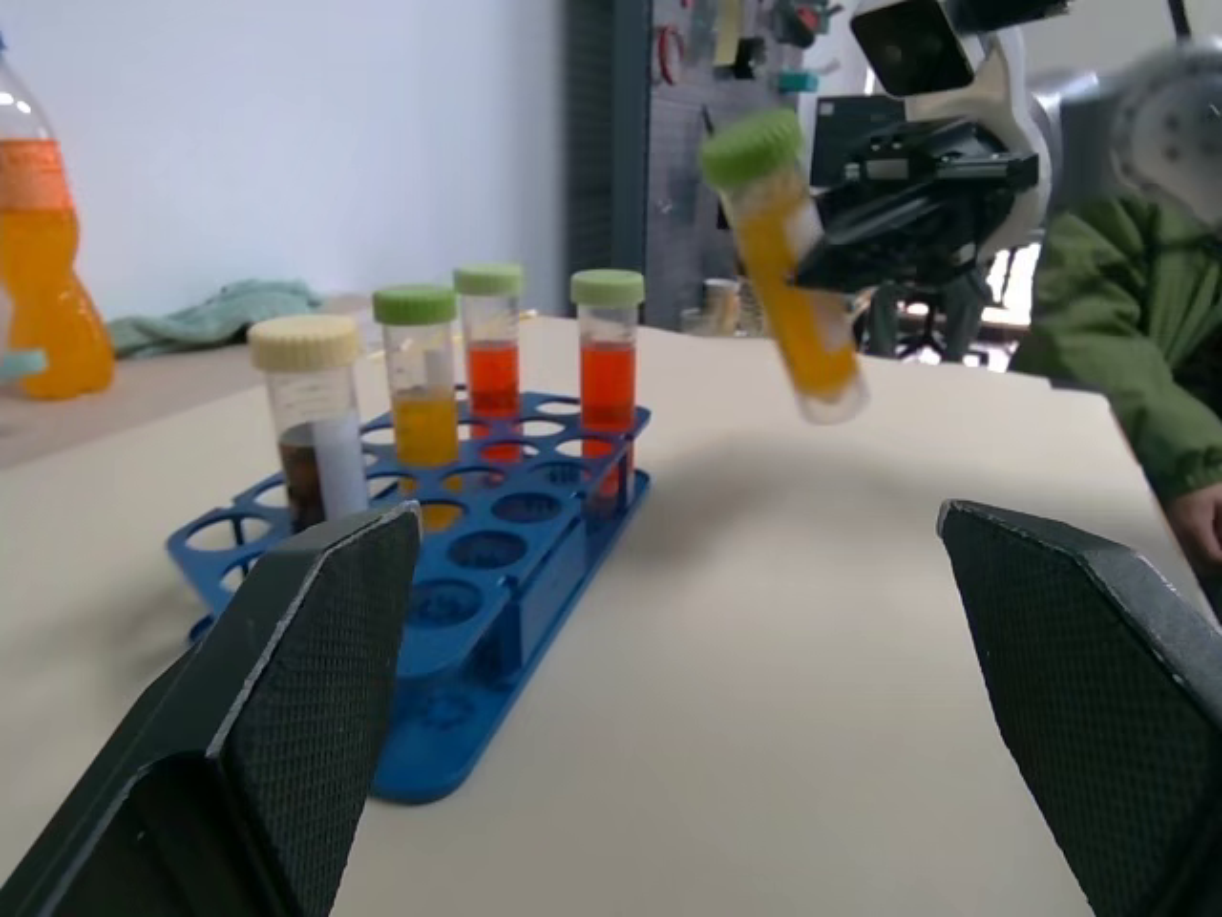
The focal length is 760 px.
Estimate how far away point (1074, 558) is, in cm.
7.3
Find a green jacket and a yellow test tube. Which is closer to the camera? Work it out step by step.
Green jacket: at (1127, 316), depth ~ 85.2 cm
Yellow test tube: at (749, 161), depth ~ 27.8 cm
Compare the depths: 27.8 < 85.2
Closer: yellow test tube
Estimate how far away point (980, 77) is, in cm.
29.2
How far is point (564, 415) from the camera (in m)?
0.387
